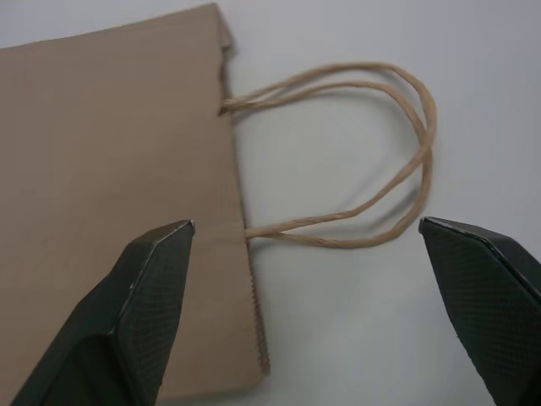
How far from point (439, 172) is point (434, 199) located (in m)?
0.013

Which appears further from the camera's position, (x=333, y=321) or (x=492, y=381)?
(x=333, y=321)

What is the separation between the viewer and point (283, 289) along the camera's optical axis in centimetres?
13.1

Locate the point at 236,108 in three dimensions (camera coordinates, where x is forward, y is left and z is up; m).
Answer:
(0.172, 0.017, 0.049)

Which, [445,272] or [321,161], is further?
[321,161]

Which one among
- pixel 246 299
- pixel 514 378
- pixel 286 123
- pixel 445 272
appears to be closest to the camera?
pixel 514 378

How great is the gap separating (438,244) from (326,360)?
5.8cm

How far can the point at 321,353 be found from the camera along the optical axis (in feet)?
0.393

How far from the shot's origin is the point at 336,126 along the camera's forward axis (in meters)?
0.160

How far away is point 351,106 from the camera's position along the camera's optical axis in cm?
16.2

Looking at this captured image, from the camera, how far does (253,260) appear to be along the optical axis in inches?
5.42

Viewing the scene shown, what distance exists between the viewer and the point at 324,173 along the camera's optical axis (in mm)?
151

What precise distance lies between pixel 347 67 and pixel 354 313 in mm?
115

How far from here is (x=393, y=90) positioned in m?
0.153

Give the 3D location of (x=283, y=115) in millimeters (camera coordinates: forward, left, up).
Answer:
(169, -7, 45)

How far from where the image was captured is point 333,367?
0.383ft

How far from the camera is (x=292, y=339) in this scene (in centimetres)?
12.3

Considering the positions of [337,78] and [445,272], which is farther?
[337,78]

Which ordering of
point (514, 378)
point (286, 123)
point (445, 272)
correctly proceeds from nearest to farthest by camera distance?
point (514, 378) → point (445, 272) → point (286, 123)

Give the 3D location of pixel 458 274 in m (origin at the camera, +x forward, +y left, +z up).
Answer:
(0.082, -0.047, -0.017)

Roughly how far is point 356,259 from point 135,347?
90 millimetres

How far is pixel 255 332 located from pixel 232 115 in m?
0.109
